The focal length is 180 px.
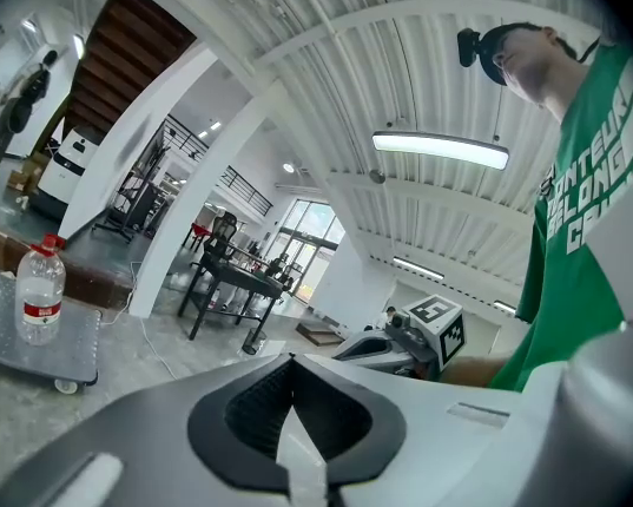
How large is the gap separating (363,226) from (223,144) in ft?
11.087

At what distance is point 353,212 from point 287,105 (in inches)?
95.87

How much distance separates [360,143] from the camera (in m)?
2.065

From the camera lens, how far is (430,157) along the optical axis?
171.7 cm

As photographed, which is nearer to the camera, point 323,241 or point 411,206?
point 411,206

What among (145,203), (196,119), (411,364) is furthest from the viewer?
(196,119)

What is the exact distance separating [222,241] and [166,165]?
496.5 cm

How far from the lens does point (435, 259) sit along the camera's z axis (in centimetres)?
352.5

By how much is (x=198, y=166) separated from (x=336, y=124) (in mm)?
1615

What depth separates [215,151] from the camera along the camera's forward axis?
1.358 metres

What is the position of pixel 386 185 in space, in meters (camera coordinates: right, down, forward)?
(0.923, -0.896, 2.275)

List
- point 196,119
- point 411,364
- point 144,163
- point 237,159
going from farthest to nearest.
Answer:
point 237,159 > point 196,119 > point 144,163 > point 411,364

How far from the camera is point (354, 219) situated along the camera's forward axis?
4.027 metres

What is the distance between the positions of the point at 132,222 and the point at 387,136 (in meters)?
4.328

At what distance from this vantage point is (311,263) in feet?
17.231

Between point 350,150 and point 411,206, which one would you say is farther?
point 411,206

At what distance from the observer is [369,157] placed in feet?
7.250

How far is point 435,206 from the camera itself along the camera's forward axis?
236.4 cm

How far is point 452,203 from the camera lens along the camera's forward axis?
6.256ft

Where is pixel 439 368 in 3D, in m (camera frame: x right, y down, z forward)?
(0.171, 0.150, 0.194)

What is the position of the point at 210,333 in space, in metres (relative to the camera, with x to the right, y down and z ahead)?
(-1.222, 0.923, 1.733)

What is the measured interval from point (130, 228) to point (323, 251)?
4.723 m

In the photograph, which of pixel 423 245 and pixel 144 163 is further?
pixel 423 245
